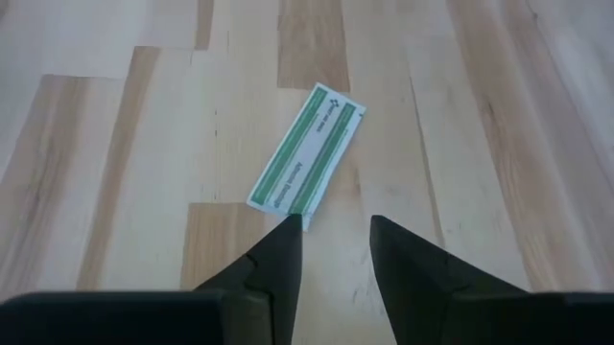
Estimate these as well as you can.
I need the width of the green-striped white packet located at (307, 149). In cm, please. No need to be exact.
approx. 3 centimeters
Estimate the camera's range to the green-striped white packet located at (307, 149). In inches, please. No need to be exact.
approx. 7 inches
